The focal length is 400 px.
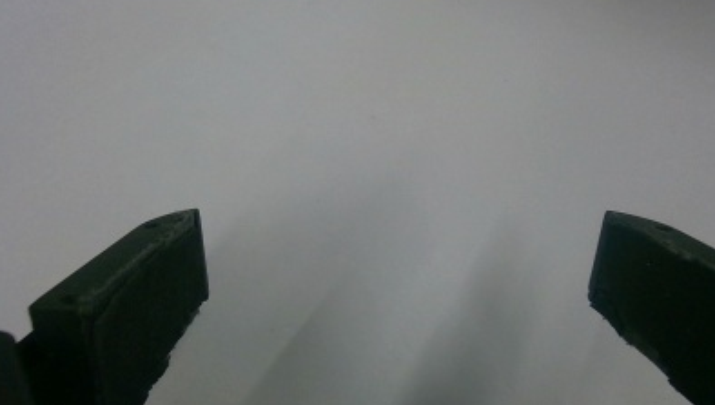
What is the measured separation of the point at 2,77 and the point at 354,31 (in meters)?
0.185

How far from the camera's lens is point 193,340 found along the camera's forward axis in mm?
132

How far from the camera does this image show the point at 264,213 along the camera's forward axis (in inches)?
6.28

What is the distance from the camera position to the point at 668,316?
0.233 feet

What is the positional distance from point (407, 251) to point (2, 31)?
0.259 m

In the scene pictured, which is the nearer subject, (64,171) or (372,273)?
(372,273)

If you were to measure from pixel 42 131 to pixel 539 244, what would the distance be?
0.224 meters

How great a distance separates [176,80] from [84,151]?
0.183 ft

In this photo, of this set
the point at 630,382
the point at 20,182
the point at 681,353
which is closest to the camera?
the point at 681,353

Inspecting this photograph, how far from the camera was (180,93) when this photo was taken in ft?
0.647

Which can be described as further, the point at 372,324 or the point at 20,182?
the point at 20,182

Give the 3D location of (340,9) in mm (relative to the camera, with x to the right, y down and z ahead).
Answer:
(-10, -117, 238)

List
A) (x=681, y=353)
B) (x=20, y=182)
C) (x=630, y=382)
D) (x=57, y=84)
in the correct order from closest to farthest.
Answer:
(x=681, y=353) < (x=630, y=382) < (x=20, y=182) < (x=57, y=84)

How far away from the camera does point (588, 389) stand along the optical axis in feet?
0.408

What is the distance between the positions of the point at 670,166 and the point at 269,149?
0.181 metres

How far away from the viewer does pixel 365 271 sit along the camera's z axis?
0.146 m

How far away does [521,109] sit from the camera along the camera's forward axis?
0.632ft

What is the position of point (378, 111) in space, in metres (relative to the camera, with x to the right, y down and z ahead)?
(0.010, -0.044, 0.191)

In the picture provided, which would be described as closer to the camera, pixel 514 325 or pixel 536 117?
pixel 514 325

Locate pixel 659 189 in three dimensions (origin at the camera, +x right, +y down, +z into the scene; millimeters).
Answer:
(131, -6, 167)

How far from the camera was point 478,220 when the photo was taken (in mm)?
158

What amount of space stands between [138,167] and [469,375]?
15.5 cm

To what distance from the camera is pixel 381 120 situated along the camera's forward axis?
188mm
